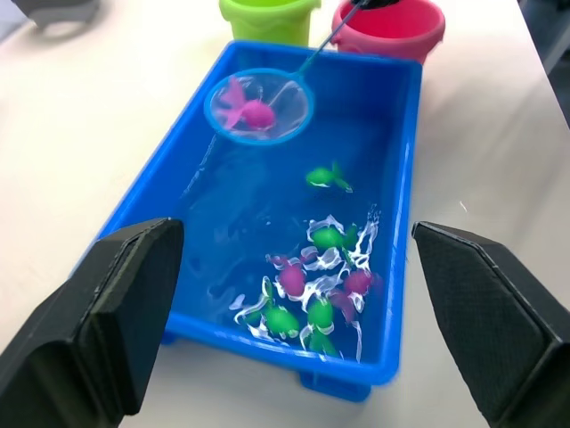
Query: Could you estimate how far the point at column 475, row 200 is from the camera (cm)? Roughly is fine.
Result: 33 centimetres
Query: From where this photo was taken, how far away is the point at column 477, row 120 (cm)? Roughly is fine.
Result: 40 centimetres
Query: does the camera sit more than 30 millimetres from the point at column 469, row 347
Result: Yes
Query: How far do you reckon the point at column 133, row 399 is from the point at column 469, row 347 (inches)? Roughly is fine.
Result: 3 inches
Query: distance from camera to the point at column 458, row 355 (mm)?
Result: 78 millimetres
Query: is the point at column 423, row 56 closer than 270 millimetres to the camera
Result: No
